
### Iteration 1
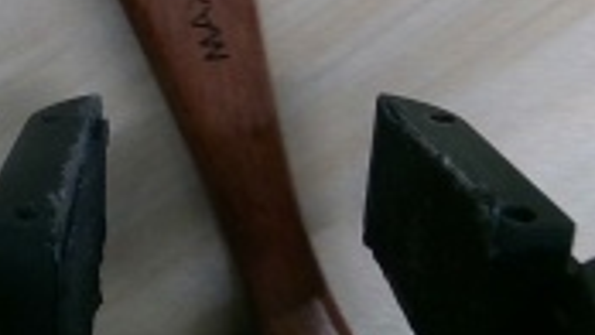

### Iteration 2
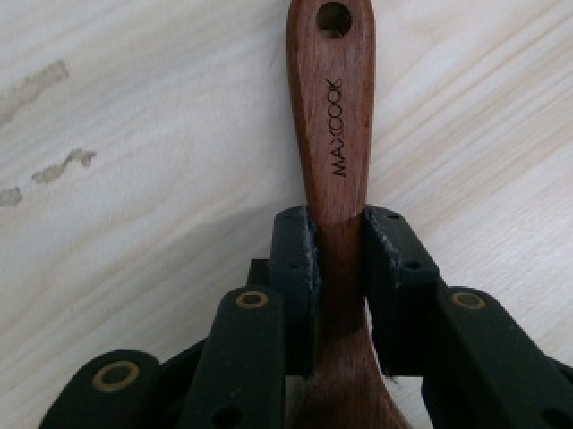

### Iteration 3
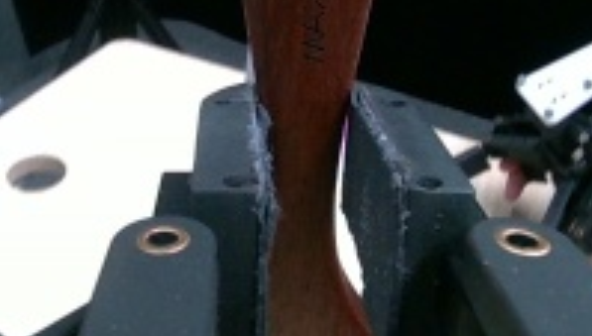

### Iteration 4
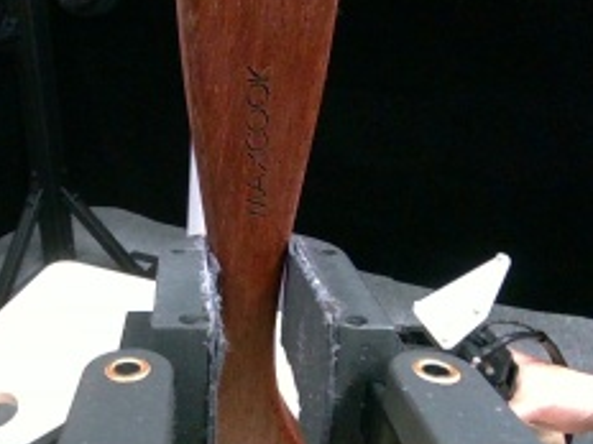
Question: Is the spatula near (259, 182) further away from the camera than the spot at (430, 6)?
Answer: Nope

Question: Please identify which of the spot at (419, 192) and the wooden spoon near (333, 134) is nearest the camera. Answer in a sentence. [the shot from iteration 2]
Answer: Of the spot at (419, 192) and the wooden spoon near (333, 134), the one in front from the camera's view is the wooden spoon near (333, 134).

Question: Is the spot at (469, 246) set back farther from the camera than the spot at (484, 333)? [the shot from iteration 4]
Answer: Yep

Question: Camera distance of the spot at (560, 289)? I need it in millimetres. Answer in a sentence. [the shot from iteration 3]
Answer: The range from the camera to the spot at (560, 289) is 67 mm.

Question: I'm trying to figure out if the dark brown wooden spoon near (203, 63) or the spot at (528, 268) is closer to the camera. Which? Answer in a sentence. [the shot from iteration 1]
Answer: Out of the dark brown wooden spoon near (203, 63) and the spot at (528, 268), closest to the camera is the spot at (528, 268).

